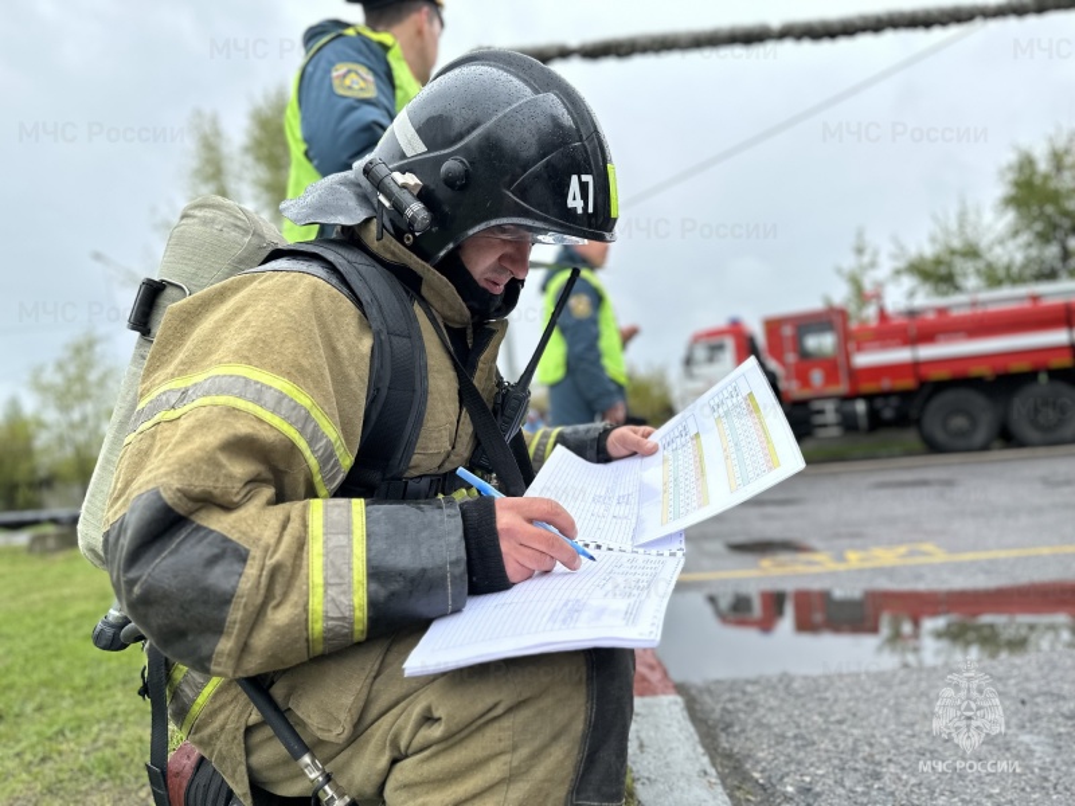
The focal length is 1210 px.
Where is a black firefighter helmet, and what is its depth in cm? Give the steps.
Pixel: (485, 161)
Opposite edges: (281, 207), (606, 145)
Apparent size = √((606 - 281)² + (207 - 145)²) = 331 px
True size ≈ 33.8 cm
Distance from the camera = focal length · true size / apparent size = 1210 · 33.8 / 331 = 123.6 cm
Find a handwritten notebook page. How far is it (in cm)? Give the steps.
Pixel: (559, 611)
Opposite edges: (403, 665), (677, 574)
Apparent size = √((677 - 403)² + (665 - 574)²) = 289 px
True size ≈ 24.3 cm
Distance from the camera = focal length · true size / apparent size = 1210 · 24.3 / 289 = 101.7 cm
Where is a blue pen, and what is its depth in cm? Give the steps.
Pixel: (499, 495)
Opposite edges: (456, 469), (595, 559)
Apparent size = √((595 - 456)² + (559 - 469)²) = 166 px
True size ≈ 16.4 cm
Distance from the camera = focal length · true size / apparent size = 1210 · 16.4 / 166 = 119.5 cm
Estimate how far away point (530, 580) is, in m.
1.091
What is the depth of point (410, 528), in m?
1.037
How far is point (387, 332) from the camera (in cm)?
113.0
